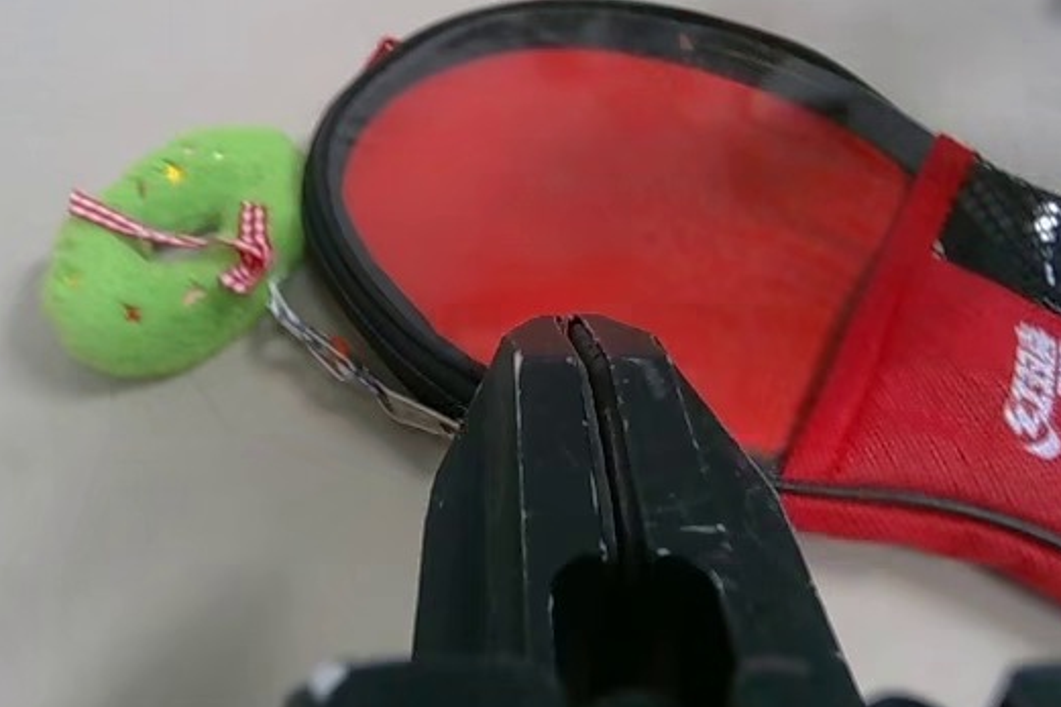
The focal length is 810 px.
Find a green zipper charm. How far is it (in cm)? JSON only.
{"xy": [165, 274], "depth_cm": 18.2}
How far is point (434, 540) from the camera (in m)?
0.067
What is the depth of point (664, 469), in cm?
6.5
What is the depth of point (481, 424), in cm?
7.3
